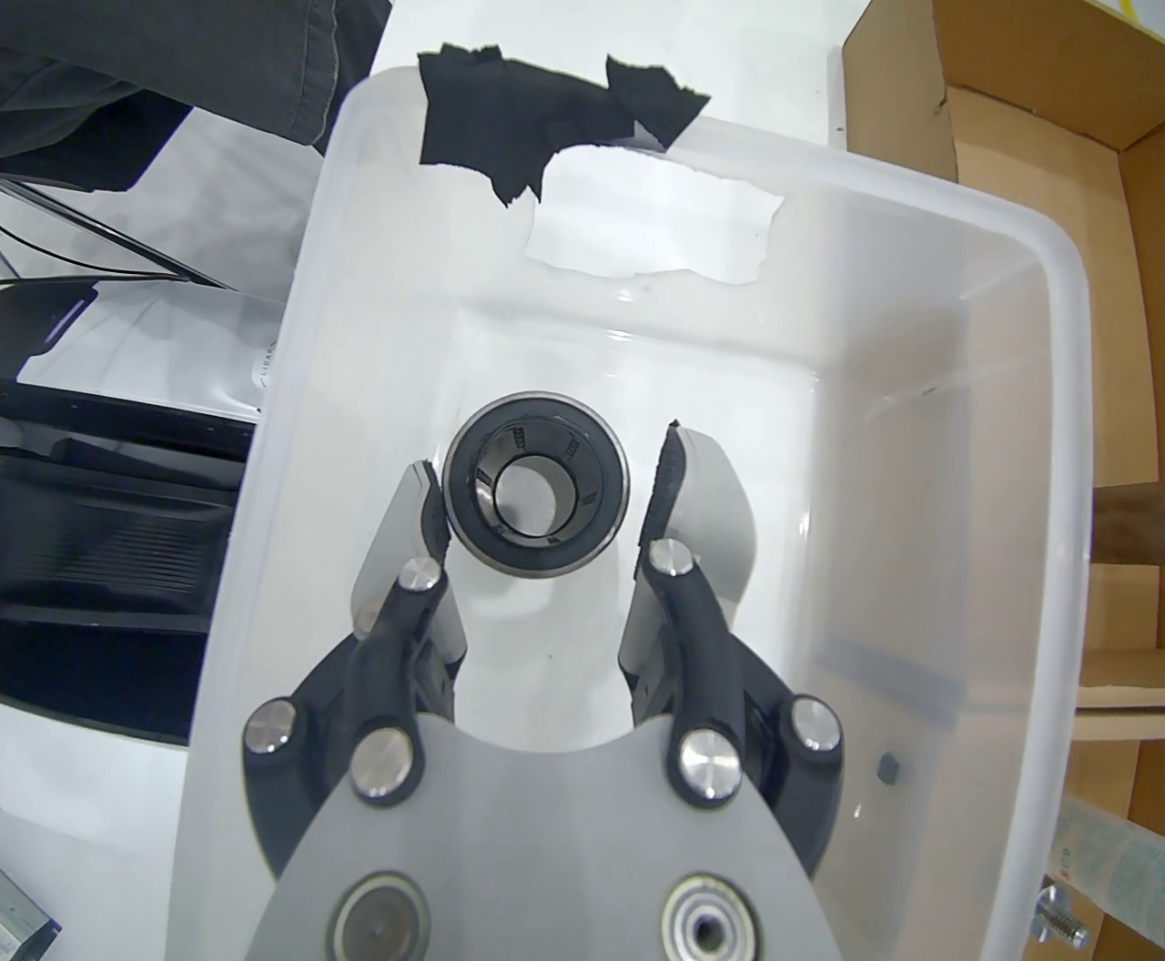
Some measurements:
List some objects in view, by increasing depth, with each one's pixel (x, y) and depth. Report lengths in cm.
metal bolt: [704, 917]; 4.4 cm
gray metal part: [512, 855]; 4.9 cm
black and white device: [386, 830]; 5.1 cm
metal bolt: [708, 763]; 5.6 cm
metal bolt: [383, 759]; 5.6 cm
metal bolt: [270, 726]; 6.6 cm
metal bolt: [815, 723]; 6.7 cm
metal bolt: [670, 557]; 8.9 cm
black tape: [502, 119]; 10.4 cm
clear plastic bin: [898, 395]; 15.6 cm

